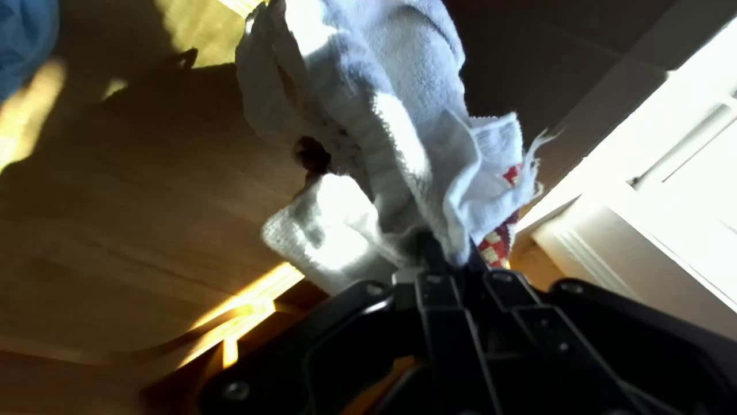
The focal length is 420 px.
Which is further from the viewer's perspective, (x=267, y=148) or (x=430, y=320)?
(x=267, y=148)

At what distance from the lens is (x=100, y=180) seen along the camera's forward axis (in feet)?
1.336

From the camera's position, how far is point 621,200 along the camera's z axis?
448mm

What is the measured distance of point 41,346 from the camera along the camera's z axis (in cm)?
50.8

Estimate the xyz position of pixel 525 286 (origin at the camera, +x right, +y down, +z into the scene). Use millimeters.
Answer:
(46, 23, 125)

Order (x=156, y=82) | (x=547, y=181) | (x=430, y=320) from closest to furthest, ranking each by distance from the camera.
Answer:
(x=430, y=320) → (x=156, y=82) → (x=547, y=181)

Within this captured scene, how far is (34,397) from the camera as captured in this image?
47.3 cm

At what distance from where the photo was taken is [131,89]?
1.200 ft

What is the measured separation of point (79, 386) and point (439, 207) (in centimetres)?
55.5

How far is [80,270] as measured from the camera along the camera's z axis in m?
0.462

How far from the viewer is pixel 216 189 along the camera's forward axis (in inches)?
17.39

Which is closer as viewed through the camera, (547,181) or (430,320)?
(430,320)

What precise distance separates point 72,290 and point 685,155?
2.235 feet

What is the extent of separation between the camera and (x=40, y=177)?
1.287ft

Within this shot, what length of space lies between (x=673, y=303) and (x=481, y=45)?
297 millimetres

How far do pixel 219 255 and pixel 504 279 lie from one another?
0.427 m

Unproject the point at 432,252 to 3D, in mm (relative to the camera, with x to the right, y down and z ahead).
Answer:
(22, 15, 151)

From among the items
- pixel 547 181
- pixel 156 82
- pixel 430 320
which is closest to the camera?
pixel 430 320

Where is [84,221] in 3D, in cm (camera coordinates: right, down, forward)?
(-29.1, 1.2, 42.9)

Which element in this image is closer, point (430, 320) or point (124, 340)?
point (430, 320)

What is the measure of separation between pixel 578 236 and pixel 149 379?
0.555m

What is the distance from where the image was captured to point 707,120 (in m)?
0.434

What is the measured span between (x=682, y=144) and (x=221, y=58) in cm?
47.0
